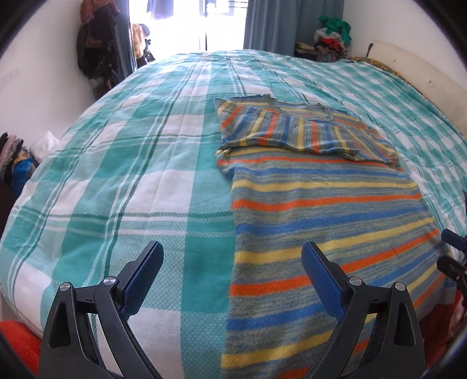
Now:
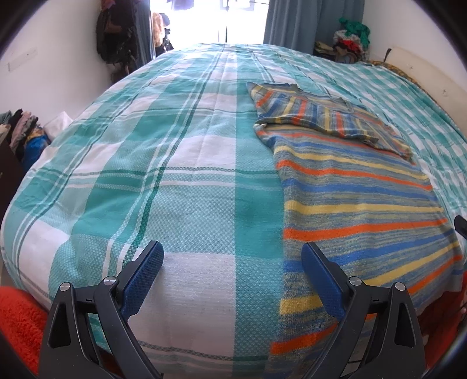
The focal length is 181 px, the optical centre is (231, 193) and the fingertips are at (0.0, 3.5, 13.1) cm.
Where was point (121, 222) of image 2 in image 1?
[90, 270]
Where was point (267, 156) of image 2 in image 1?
[225, 192]
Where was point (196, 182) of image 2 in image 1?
[149, 231]
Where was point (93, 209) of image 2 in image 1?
[67, 254]
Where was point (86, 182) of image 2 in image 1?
[60, 226]
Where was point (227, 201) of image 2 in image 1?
[176, 252]
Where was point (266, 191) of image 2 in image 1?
[218, 238]
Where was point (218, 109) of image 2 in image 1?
[182, 135]
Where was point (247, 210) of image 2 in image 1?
[196, 262]
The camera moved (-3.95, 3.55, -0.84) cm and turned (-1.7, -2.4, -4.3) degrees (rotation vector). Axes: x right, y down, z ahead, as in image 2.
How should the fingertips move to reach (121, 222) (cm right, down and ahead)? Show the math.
Match in image 1: (90, 270)
Lens distortion: too large to triangulate
Depth: about 13.8 cm
Right of the camera: about -9.7 cm
Down from the camera: about 2.6 cm
From the fingertips = (right, down, depth) - fingertips = (-9.7, 2.6, 13.8) - (0.0, 3.5, 13.1) = (-9.7, -0.9, 0.7) cm
Between the fingers? no
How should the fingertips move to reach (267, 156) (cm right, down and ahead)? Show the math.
Match in image 1: (225, 192)
Lens distortion: small
Corrected for the turn = (225, 192) rotated by (1.7, 2.4, 4.3) degrees = (233, 186)
Parallax in x = 233 - 267 = -34 px
Pixels from centre = 233 - 231 = 2 px
Depth = (focal length * move right - pixels from centre * move ahead) / parallax = (181 * (-3.95) - 2 * (-0.84)) / (-34) = (-714.95 - (-1.68)) / (-34) = -713.27 / (-34) = 21.0 cm
Right of the camera: about 4.3 cm
Down from the camera: about -4.4 cm
From the fingertips = (right, down, depth) - fingertips = (4.3, -4.4, 21.0) - (0.0, 3.5, 13.1) = (4.3, -7.9, 7.9) cm
Between the fingers? no
